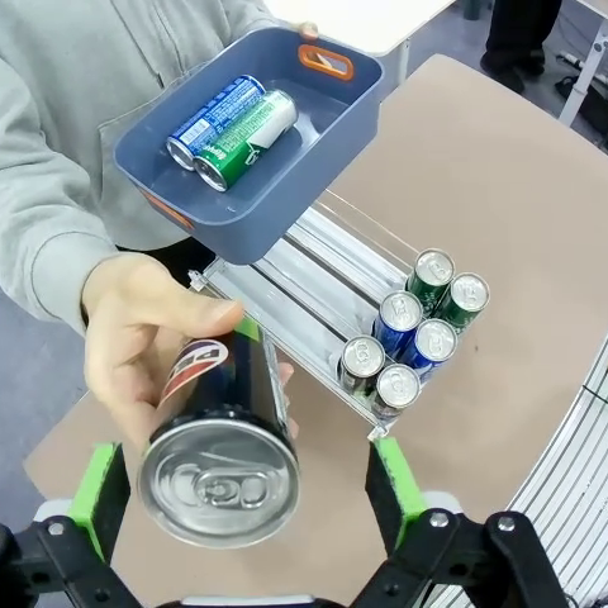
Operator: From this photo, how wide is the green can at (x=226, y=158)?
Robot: approx. 49 mm
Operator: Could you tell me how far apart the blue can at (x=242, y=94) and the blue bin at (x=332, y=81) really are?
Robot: approx. 114 mm
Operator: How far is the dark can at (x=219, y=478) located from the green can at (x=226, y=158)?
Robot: approx. 385 mm
